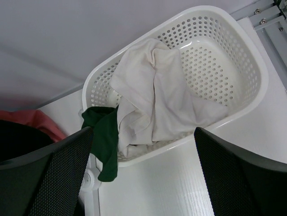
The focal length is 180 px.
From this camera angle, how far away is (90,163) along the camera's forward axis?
458 millimetres

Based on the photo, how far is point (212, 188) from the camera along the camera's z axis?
4.52 inches

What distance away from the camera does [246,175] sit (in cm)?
7.5

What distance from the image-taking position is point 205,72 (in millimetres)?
399

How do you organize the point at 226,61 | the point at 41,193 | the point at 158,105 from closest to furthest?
the point at 41,193 → the point at 158,105 → the point at 226,61

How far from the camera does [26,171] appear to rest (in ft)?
0.23

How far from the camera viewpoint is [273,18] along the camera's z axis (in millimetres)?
403

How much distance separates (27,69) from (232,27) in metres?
0.46

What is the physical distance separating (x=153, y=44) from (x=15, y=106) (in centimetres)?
49.9

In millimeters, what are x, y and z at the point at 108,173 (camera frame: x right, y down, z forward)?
(-75, 126, 339)

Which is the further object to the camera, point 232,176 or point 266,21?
point 266,21

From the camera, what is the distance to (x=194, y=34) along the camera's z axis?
16.77 inches

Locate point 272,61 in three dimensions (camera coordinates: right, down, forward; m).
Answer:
(0.282, -0.105, 0.390)

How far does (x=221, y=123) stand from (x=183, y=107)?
0.07 m

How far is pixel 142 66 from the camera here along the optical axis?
358 mm

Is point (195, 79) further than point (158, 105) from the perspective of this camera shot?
Yes

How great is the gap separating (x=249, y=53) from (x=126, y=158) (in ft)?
0.99
